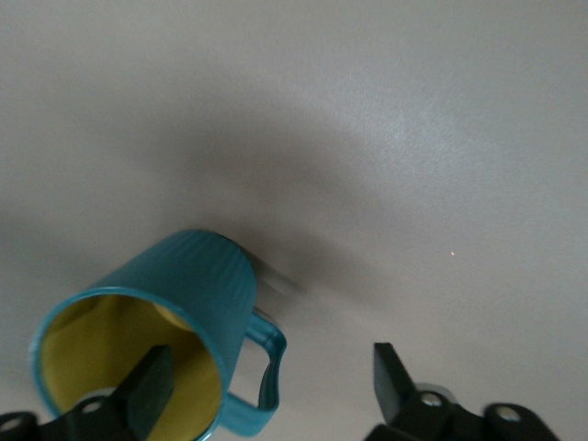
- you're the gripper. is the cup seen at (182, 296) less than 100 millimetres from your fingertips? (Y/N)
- Y
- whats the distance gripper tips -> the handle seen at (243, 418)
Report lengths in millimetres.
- The fingertips are 49 millimetres from the handle seen at (243, 418).
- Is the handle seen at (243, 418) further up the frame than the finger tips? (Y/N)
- N.
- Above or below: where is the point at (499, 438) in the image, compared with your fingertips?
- The point at (499, 438) appears below the fingertips in the image.
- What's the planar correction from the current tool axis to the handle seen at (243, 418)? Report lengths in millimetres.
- Aligning the claw with the handle seen at (243, 418) in gripper coordinates takes 16 millimetres left and 44 millimetres down.
